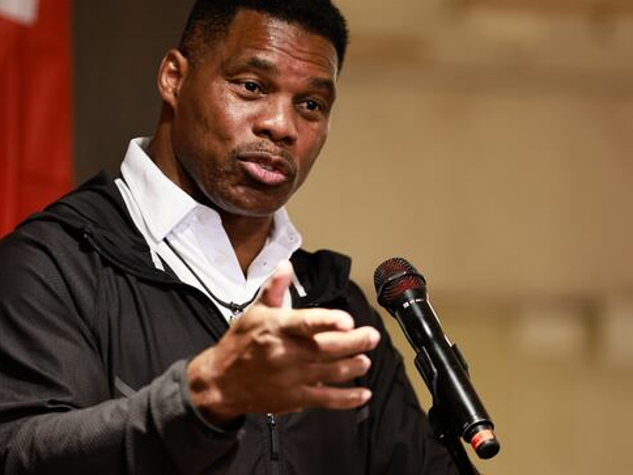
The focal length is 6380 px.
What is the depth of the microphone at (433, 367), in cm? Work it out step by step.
Edges: (393, 257), (484, 460)
Physical size across the view ≈ 18.4 cm
Apparent size = √((484 − 393)² + (460 − 257)²) = 222 px
Distance from the camera = focal length × physical size ÷ apparent size = 6380 × 18.4 ÷ 222 = 528.8 cm
